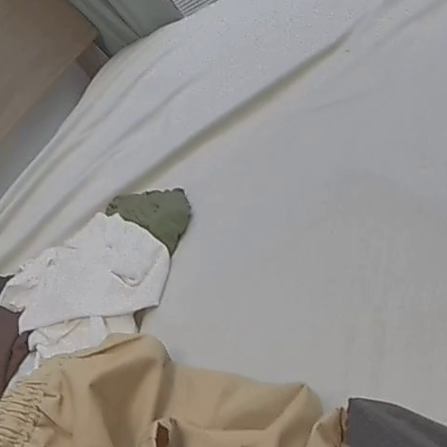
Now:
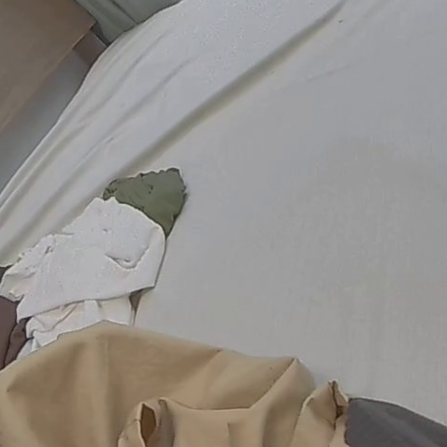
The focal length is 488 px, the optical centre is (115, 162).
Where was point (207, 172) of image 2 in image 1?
[213, 193]
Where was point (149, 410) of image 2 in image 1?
[163, 429]
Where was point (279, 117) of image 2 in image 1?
[285, 143]
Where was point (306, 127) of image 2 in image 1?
[312, 155]
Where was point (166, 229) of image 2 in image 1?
[170, 248]
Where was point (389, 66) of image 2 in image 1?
[394, 100]
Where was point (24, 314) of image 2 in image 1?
[27, 326]
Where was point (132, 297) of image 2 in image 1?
[136, 315]
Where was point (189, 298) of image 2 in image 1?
[194, 319]
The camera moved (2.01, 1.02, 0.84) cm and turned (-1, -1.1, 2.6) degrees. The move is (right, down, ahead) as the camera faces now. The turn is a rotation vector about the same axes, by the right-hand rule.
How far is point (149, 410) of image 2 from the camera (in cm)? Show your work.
In image 1: (163, 429)
Lens distortion: too large to triangulate
Depth by eye ≈ 26.2 cm
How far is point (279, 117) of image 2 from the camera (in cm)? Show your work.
In image 1: (285, 143)
Lens distortion: too large to triangulate
Depth by eye ≈ 52.1 cm
